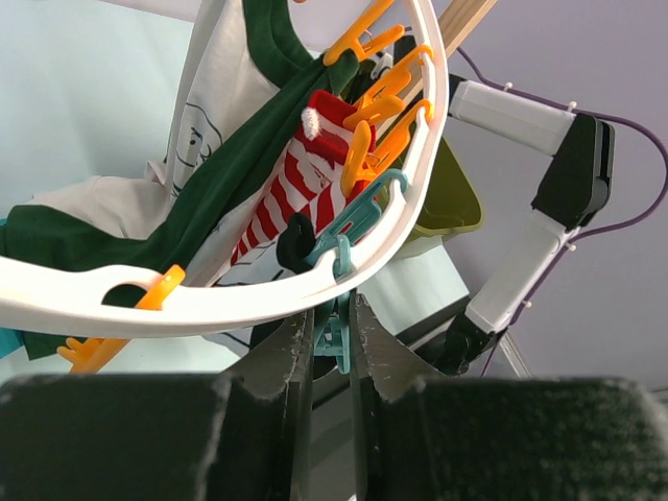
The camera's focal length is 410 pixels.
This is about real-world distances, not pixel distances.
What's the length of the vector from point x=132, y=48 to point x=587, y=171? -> Around 647 millimeters.
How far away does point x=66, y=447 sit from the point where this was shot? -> Around 32 millimeters.
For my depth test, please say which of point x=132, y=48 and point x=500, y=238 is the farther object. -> Point x=500, y=238.
